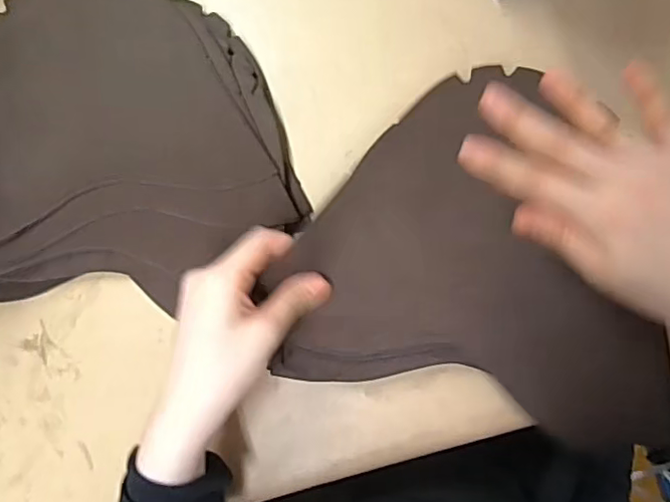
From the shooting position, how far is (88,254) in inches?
17.43

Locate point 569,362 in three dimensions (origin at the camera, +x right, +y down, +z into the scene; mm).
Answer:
(146, 70, 357)

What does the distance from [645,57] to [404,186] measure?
0.626 ft

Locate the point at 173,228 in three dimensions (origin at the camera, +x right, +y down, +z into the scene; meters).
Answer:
(-0.116, -0.016, 0.423)

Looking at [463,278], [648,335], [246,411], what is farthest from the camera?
[246,411]

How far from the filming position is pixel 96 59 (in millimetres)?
439

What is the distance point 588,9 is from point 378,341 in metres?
0.279

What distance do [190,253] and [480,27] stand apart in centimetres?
26.9

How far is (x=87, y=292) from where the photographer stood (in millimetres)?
448

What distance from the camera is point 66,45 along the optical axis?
0.442m

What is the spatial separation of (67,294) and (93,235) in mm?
51

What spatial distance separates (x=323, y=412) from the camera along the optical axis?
1.351 ft

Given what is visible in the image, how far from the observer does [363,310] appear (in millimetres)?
388

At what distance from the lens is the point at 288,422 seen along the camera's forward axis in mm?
416

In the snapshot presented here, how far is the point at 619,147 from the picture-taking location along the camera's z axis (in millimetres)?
298

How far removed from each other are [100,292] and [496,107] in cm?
31.6

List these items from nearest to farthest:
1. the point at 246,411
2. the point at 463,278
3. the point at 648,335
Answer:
the point at 648,335 → the point at 463,278 → the point at 246,411

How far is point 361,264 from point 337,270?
0.65 inches

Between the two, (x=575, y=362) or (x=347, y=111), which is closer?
(x=575, y=362)

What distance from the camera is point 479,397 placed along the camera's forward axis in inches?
15.67

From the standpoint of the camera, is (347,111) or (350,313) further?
(347,111)

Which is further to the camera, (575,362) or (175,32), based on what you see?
(175,32)

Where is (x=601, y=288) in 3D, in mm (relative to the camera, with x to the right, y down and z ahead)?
(141, 20, 304)
